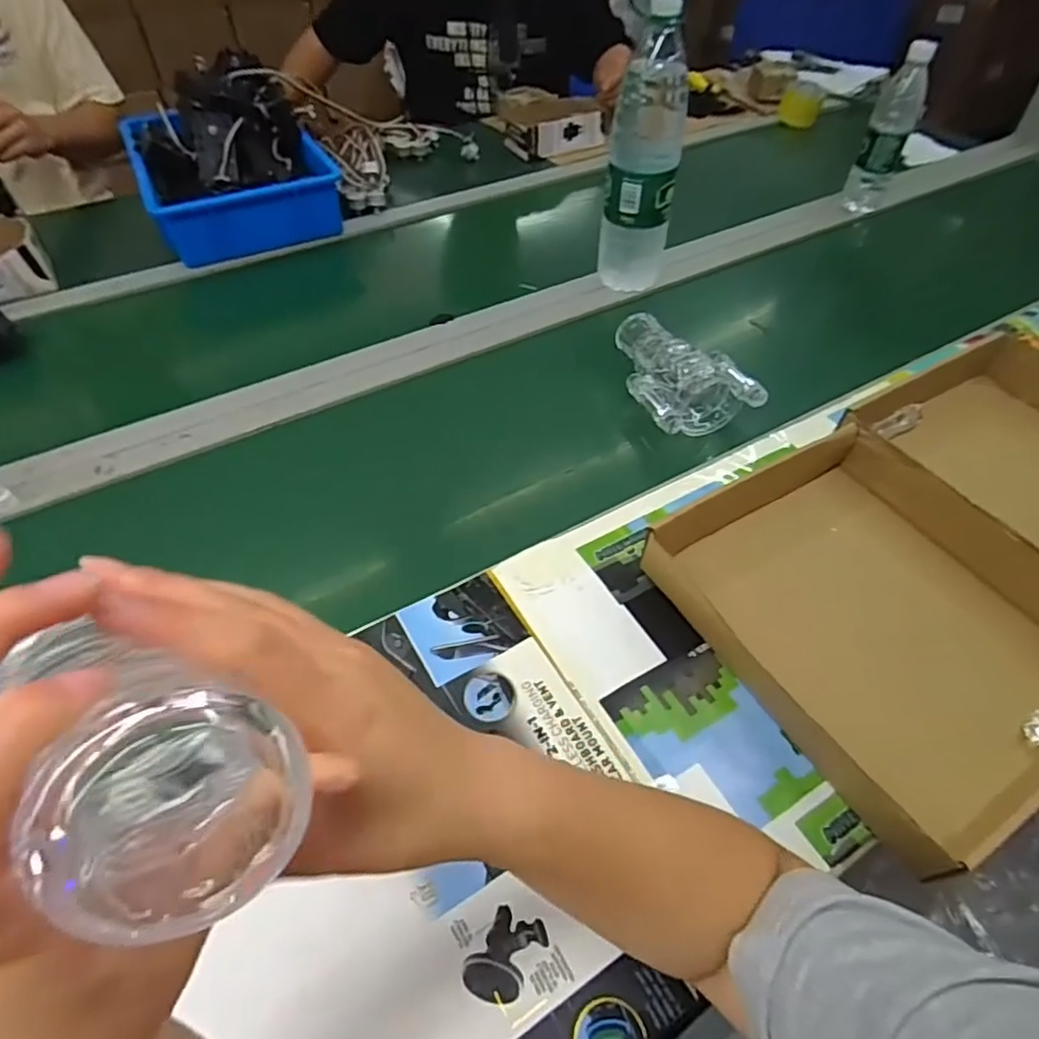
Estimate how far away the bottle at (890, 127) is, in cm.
99.6
